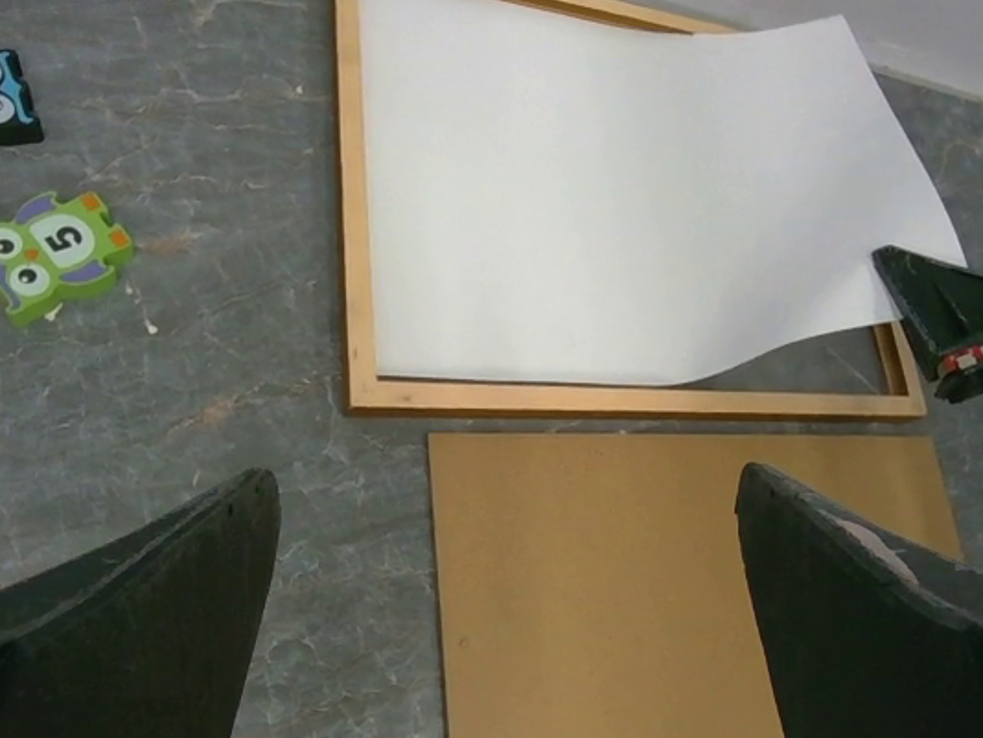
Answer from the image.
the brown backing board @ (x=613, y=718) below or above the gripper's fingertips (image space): below
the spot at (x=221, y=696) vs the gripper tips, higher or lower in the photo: lower
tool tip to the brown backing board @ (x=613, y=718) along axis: 58 millimetres
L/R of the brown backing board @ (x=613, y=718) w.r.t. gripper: right
